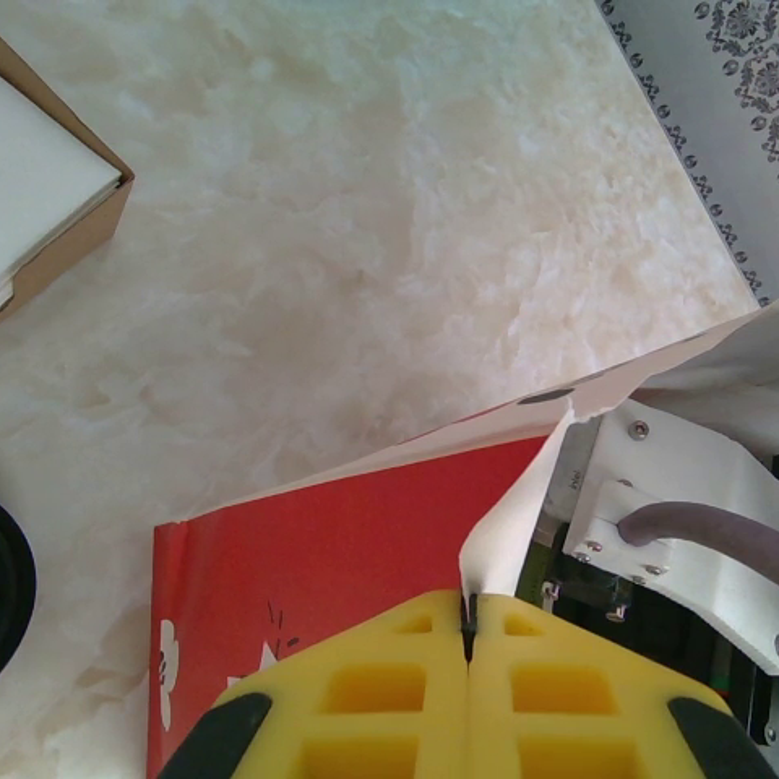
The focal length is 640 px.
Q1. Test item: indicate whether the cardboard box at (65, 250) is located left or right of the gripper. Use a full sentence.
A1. In the photo, the cardboard box at (65, 250) is found to the left of the gripper.

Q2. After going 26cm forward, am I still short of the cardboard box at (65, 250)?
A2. No

